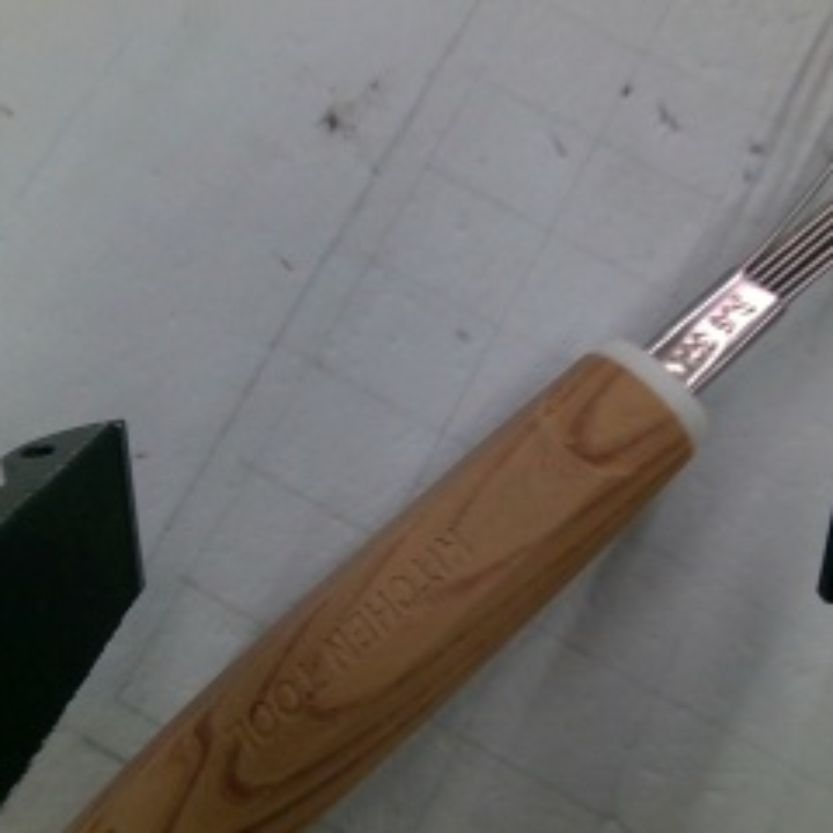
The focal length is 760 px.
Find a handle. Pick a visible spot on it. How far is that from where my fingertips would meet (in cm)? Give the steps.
Where the fingertips would meet: pixel (470, 466), depth ≈ 11.4 cm
Handle: pixel (366, 654), depth ≈ 9.8 cm
Ahead = object depth - fingertip depth = 9.8 - 11.4 = -1.6 cm
Right of the fingertips ≈ -1.5 cm
Down from the fingertips ≈ 2.4 cm
Distance = √(ahead² + right² + down²) = √((-1.6)² + (-1.5)² + 2.4²) = 3.3 cm
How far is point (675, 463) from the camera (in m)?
0.10
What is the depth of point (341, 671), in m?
0.10
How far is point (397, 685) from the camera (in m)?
0.10
